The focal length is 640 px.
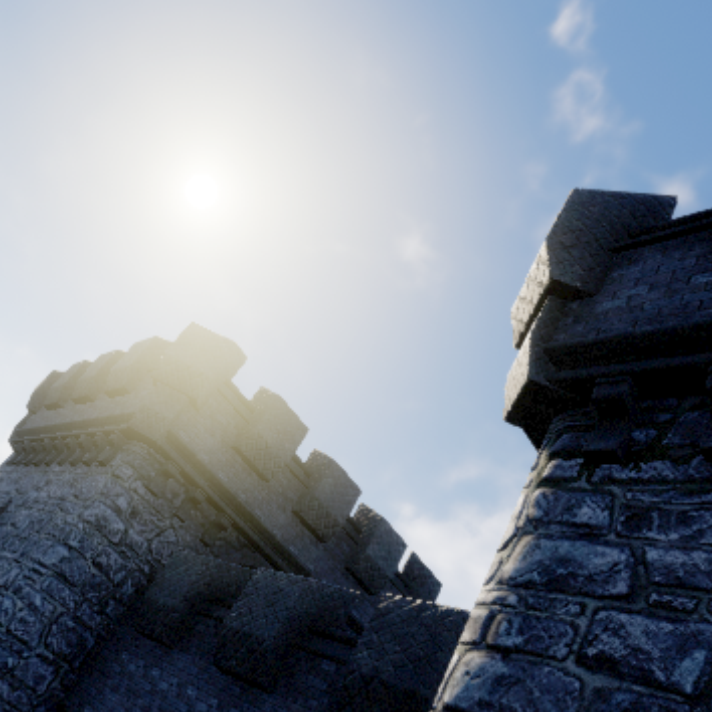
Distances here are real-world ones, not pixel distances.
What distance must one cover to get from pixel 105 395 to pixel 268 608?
1002cm

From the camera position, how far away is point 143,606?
12492 mm

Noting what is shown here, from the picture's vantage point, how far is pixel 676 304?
23.7ft

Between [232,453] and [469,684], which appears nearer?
[469,684]

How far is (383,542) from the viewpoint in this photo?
18512 mm

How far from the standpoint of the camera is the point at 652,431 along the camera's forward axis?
6.72 meters

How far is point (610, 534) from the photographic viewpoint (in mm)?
6048

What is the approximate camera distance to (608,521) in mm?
6160

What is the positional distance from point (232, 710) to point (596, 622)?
22.0ft

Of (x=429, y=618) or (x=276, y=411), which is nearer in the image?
(x=429, y=618)

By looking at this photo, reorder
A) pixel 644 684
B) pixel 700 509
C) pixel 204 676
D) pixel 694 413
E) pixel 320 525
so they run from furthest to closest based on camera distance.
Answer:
pixel 320 525 > pixel 204 676 > pixel 694 413 > pixel 700 509 > pixel 644 684

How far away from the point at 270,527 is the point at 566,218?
427 inches

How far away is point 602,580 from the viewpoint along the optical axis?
5.73 m

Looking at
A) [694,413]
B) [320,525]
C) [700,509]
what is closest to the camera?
[700,509]

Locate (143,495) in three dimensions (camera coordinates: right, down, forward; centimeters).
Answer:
(-504, 334, 1438)

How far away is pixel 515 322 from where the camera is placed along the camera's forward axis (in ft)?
30.5

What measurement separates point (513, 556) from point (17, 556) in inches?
480

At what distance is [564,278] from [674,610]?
161 inches

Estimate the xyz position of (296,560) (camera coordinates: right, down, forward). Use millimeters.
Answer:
(-1656, 5470, 16733)

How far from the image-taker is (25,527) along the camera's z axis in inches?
582

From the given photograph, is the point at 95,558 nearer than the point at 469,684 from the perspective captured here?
No

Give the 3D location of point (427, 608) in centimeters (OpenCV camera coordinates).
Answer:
(88, 339, 865)

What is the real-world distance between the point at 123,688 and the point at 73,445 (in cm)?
766
